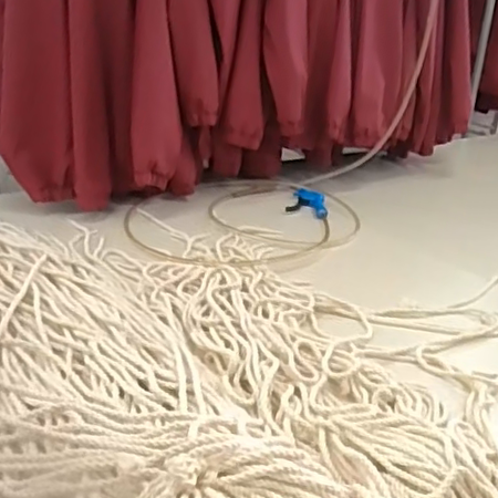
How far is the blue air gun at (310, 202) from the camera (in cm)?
140.2
